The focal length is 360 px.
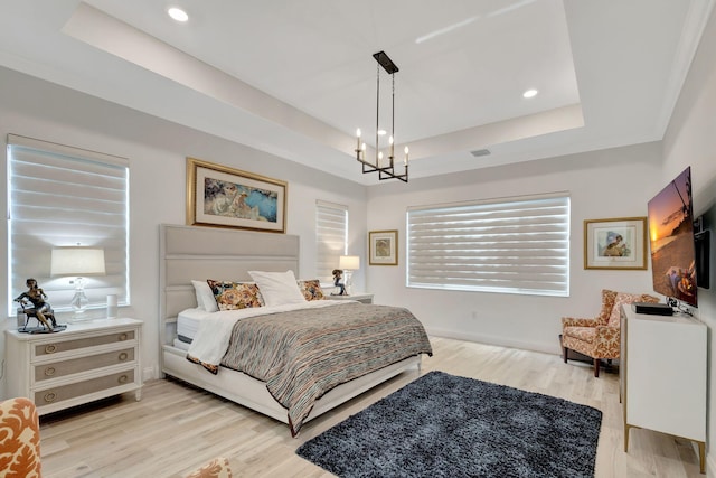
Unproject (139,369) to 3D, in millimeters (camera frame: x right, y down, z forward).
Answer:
(-1876, 1122, 3076)

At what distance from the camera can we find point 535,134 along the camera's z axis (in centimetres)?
422

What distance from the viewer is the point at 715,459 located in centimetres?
201

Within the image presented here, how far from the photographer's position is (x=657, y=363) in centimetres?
229

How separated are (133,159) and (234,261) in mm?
1494

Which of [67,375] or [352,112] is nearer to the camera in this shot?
[67,375]

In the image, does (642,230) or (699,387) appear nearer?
(699,387)

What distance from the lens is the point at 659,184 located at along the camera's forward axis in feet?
13.5

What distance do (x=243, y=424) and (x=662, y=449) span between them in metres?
2.92

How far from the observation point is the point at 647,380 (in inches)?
91.0

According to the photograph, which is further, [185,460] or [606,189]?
[606,189]

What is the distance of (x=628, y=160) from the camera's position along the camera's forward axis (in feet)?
14.1

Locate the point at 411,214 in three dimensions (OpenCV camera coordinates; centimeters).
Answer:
(91, -42, 616)

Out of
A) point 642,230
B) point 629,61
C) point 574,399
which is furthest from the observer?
point 642,230

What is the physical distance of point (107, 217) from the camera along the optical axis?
10.9ft

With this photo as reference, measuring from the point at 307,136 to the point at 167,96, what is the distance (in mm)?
1517

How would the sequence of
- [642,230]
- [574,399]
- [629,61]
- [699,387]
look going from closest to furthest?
[699,387] < [629,61] < [574,399] < [642,230]

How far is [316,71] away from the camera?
3.32 meters

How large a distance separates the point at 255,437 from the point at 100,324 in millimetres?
1625

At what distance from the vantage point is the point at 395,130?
473 centimetres

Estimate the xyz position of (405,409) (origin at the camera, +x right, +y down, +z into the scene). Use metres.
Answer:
(0.39, 1.40, 2.96)

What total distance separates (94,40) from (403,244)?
476 cm

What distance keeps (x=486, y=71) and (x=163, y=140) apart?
10.7 feet
